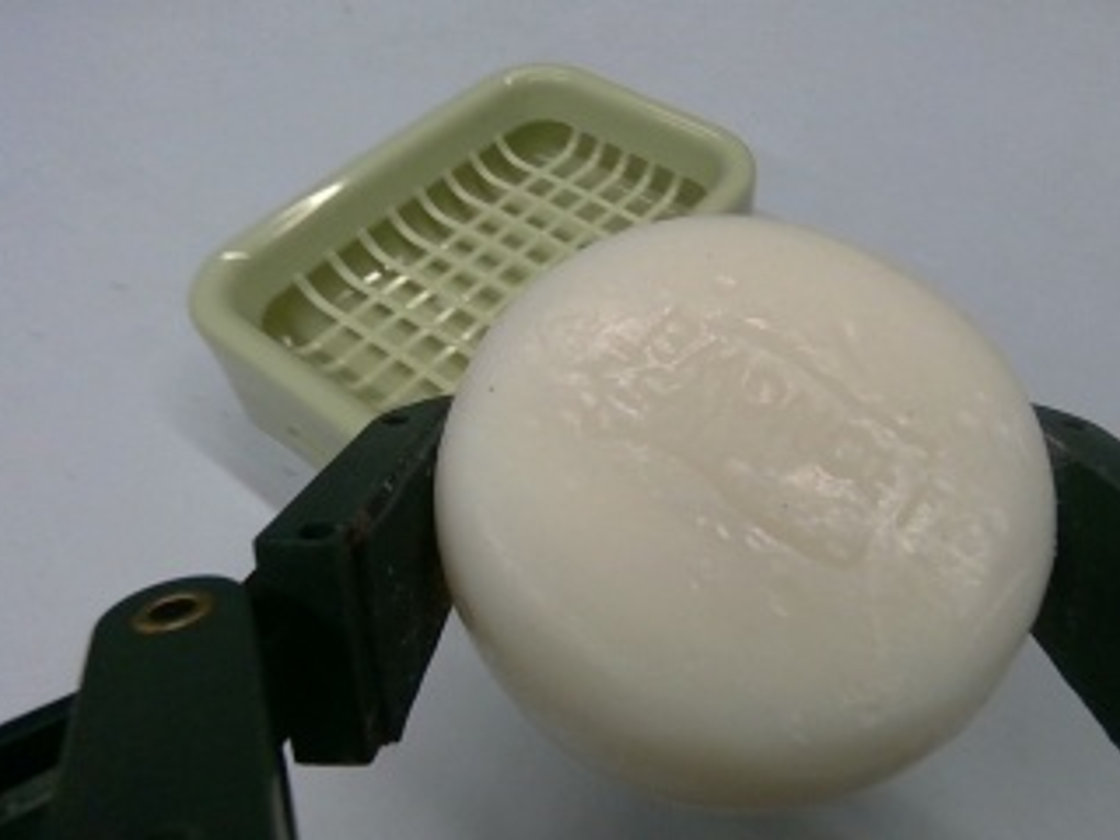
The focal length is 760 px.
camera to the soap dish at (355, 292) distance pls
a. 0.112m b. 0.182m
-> b. 0.182m
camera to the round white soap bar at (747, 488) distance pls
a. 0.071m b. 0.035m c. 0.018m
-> a. 0.071m
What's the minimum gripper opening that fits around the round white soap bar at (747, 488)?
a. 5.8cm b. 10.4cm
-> a. 5.8cm
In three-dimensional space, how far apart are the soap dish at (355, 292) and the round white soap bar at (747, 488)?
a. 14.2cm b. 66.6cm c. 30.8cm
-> a. 14.2cm
